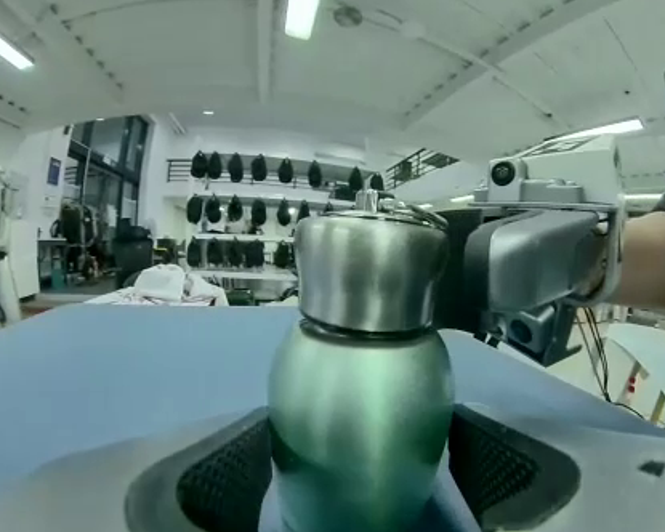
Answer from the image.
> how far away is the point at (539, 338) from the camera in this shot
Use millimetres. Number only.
112
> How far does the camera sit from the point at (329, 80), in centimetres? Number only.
252.6
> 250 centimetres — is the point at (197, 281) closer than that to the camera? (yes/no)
yes
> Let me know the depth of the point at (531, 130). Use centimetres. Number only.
257.3
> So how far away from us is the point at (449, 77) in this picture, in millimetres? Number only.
2130
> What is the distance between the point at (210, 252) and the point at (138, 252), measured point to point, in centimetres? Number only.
98.1
